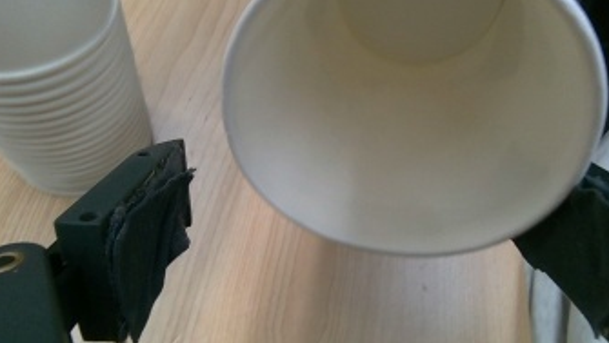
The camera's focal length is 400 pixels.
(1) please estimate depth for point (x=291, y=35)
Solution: 0.090 metres
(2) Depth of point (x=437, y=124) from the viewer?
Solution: 0.107 metres
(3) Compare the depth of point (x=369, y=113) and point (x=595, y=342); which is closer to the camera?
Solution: Point (x=369, y=113)
